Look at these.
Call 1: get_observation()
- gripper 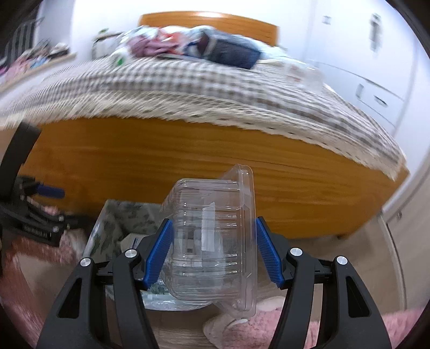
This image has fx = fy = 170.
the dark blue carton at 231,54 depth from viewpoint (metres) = 0.267
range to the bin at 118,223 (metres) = 0.359
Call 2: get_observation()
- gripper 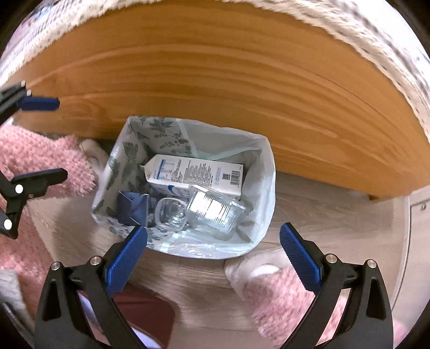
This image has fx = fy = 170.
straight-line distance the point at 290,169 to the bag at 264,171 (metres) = 0.156
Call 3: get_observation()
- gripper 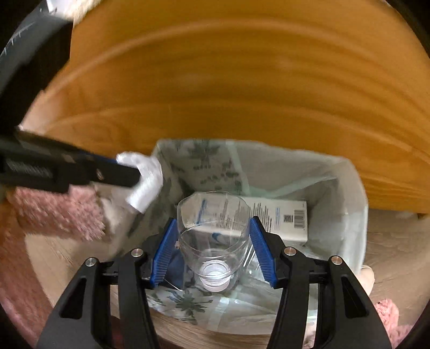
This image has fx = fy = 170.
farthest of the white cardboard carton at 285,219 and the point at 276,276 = white cardboard carton at 285,219
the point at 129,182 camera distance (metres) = 0.123
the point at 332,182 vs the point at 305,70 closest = point at 305,70
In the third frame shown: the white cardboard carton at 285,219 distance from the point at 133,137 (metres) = 0.270
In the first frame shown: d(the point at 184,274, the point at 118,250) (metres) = 0.357
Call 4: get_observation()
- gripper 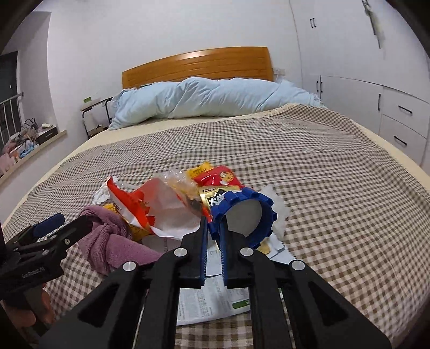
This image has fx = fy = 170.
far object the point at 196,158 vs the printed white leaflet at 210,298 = point at 196,158
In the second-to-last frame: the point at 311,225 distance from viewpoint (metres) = 0.212
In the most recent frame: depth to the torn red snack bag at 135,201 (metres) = 0.174
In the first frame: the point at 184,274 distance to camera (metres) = 0.103
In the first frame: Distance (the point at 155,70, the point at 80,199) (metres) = 0.396
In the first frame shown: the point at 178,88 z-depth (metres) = 0.180
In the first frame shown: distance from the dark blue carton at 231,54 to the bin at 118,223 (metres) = 0.469
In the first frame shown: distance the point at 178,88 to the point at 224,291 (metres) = 0.215
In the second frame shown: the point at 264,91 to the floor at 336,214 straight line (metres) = 0.481
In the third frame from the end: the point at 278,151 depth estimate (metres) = 0.290
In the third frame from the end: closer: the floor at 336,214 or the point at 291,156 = point at 291,156
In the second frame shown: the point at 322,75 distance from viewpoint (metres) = 0.119
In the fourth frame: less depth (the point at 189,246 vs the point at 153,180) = point at 189,246
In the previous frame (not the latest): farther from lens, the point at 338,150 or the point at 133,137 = point at 133,137
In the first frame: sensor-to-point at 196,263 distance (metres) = 0.107
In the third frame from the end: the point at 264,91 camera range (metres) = 0.167
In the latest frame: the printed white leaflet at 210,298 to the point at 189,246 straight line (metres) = 0.089
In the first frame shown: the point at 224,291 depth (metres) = 0.098
